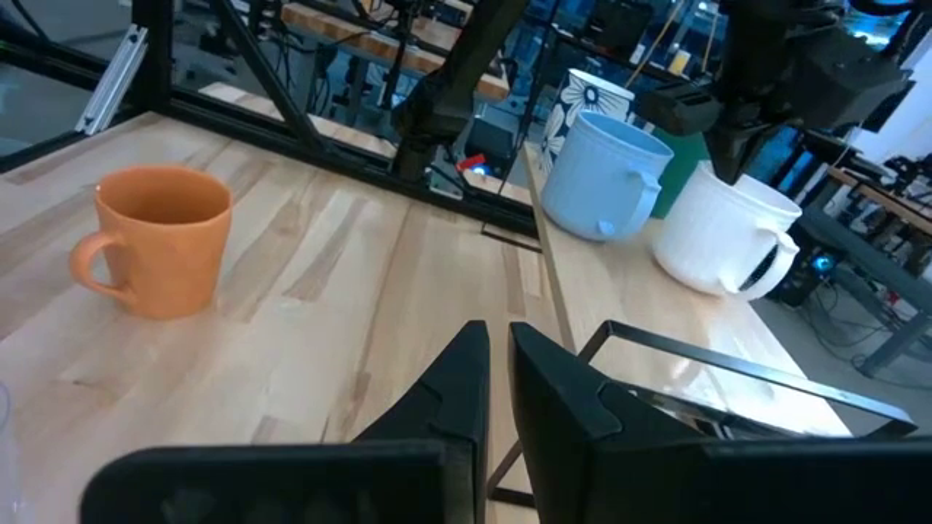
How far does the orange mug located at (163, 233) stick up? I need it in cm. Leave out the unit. 10
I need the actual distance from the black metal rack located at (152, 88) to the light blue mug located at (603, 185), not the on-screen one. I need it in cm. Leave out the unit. 61
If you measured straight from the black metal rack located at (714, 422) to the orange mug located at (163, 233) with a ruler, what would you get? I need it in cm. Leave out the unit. 37
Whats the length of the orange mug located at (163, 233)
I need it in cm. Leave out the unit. 12
